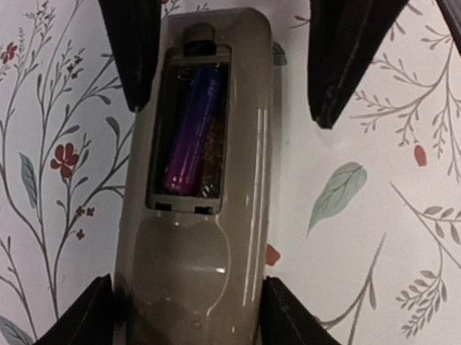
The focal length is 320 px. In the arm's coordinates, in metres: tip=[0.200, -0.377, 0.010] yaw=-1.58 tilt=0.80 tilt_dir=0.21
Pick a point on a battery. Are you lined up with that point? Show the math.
Battery: at (191, 128)
Where the gripper would land, going straight down: (187, 292)
Offset right in the image ≈ 0.005 m
Offset up in the image ≈ 0.052 m
Image right, in the arm's axes = (cos(yaw), sin(yaw)) = (cos(-1.58), sin(-1.58)) = (-0.009, -1.000)
Image up, in the arm's axes = (-sin(yaw), cos(yaw)) = (1.000, -0.009)
Move = offset right * image right + offset up * image up = 0.005 * (-0.009, -1.000) + 0.052 * (1.000, -0.009) = (0.052, -0.005) m
Target = tip + move = (0.200, -0.377) + (0.052, -0.005) = (0.252, -0.382) m
Distance to move = sqrt(0.052^2 + (-0.005)^2) = 0.052 m
Lined up (within 0.02 m)? 0.052 >= 0.02, so no
